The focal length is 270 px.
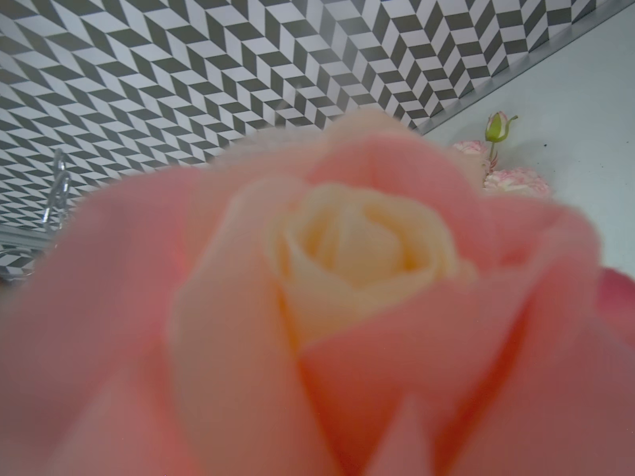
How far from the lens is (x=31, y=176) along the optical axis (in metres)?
0.557

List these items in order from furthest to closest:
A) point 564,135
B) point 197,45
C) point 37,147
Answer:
point 37,147 > point 197,45 > point 564,135

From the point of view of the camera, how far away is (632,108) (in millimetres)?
244

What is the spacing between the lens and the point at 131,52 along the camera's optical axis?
13.86 inches

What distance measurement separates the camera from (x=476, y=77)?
1.211 feet

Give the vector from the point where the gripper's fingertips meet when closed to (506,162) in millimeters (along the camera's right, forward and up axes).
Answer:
(227, 225, 142)

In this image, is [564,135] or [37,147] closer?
[564,135]

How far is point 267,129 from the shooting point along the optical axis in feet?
1.485

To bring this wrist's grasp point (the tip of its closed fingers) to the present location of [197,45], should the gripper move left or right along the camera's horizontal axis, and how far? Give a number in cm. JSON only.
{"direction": "left", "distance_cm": 15.8}

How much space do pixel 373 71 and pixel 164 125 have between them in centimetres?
33.3

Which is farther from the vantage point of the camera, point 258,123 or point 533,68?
point 258,123

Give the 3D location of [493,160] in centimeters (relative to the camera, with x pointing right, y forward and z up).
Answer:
(23.2, 32.8, 9.4)

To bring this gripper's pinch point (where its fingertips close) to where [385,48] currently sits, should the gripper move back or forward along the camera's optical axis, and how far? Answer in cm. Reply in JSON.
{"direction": "forward", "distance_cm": 25.5}

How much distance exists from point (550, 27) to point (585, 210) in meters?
0.231

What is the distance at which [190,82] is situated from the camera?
386 mm

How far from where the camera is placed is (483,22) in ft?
1.025

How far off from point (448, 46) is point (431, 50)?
2.1cm

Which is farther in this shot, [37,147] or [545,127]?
[37,147]

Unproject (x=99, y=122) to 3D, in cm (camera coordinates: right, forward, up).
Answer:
(-33.0, 44.8, 16.5)

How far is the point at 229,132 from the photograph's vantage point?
45.7 cm

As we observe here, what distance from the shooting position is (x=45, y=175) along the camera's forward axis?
55.5 centimetres

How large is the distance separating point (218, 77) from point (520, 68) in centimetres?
41.0

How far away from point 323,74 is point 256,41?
92mm

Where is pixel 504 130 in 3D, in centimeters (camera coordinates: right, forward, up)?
(24.8, 33.0, 13.3)

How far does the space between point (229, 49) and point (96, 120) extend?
0.251m

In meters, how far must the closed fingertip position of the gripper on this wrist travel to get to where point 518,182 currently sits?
0.307

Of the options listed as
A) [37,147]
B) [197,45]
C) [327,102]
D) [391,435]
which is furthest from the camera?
[37,147]
